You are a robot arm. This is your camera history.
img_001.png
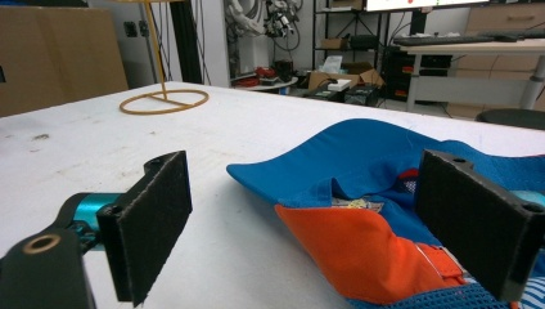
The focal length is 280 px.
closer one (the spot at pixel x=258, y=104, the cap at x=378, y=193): the cap at x=378, y=193
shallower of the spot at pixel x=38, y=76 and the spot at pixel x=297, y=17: the spot at pixel x=38, y=76
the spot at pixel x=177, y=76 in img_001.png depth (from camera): 1747 millimeters
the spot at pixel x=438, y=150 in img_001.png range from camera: 211 millimeters
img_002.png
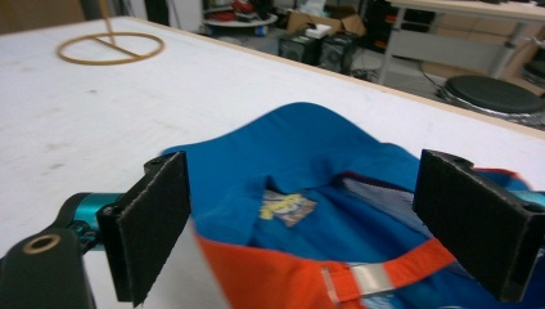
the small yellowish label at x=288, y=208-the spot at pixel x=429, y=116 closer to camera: the small yellowish label at x=288, y=208
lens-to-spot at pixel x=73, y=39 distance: 478 millimeters
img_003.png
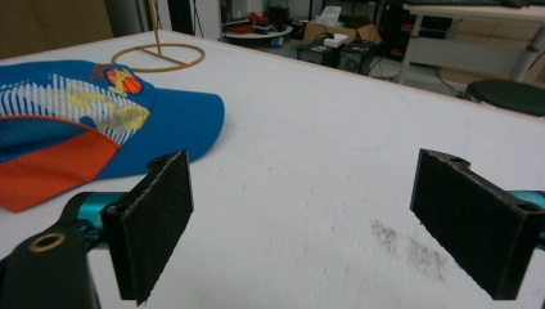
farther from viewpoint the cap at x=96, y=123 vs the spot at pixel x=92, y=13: the spot at pixel x=92, y=13
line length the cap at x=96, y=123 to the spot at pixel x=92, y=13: 1893 millimeters
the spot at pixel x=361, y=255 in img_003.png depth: 184 millimeters
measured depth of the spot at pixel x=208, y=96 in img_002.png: 349 millimeters
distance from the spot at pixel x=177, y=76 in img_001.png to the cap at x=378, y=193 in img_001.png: 1745 millimeters
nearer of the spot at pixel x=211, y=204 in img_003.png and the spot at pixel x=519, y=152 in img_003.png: the spot at pixel x=211, y=204 in img_003.png
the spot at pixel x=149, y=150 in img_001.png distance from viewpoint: 329 millimeters
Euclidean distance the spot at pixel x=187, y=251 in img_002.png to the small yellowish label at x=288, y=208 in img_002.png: 78 millimeters
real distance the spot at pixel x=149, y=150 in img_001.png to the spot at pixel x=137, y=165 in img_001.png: 39 millimeters
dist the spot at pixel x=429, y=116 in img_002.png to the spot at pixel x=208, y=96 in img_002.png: 274 millimeters
